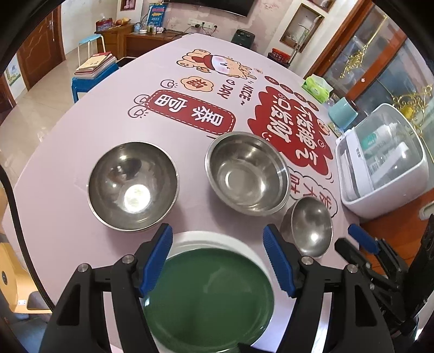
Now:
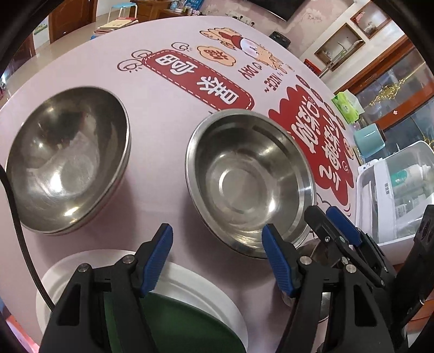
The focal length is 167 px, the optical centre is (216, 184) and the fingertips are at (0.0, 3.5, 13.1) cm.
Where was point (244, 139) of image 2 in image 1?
[235, 149]
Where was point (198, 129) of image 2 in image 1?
[207, 154]
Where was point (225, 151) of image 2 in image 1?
[224, 160]
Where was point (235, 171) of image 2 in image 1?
[234, 172]
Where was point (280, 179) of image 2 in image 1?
[263, 168]
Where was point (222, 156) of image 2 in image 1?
[223, 164]
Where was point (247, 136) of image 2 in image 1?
[236, 147]
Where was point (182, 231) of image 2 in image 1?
[211, 214]
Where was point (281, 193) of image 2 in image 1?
[267, 177]
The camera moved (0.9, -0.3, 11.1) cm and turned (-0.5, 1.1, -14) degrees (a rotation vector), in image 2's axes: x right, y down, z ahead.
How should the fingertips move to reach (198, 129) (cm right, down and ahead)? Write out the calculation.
In image 1: (207, 154)
Lens distortion: small
Corrected for the turn = (207, 154) rotated by (0.5, -1.1, 14) degrees = (212, 151)
Disparity in y = 151 - 129 = 22 px
Pixels from centre = 151 - 184 = -33 px
Depth = (focal length * move down - pixels from centre * move ahead) / disparity = (167 * (-0.3) - (-33) * 11.1) / 22 = (-50.1 - (-366.3)) / 22 = 316.2 / 22 = 14.4 cm
Right of the camera: about -1.6 cm
Down from the camera: about -4.9 cm
Offset = (right, down, depth) - fingertips = (-1.6, -4.9, 14.4) - (0.0, 3.5, 13.1) = (-1.6, -8.4, 1.3) cm
Between the fingers? no
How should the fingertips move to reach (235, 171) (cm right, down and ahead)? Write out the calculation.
In image 1: (234, 172)
Lens distortion: small
Corrected for the turn = (234, 172) rotated by (0.5, -1.1, 14) degrees = (233, 175)
Disparity in y = 175 - 171 = 4 px, too small to triangulate
Estimated depth: about 18.7 cm
Right of the camera = (x - centre x) * depth / focal length = (235 - 216) * 18.7 / 167 = 2.1 cm
Down from the camera = (y - centre y) * depth / focal length = (171 - 184) * 18.7 / 167 = -1.5 cm
Offset = (right, down, depth) - fingertips = (2.1, -1.5, 18.7) - (0.0, 3.5, 13.1) = (2.1, -5.0, 5.6) cm
Between the fingers? no
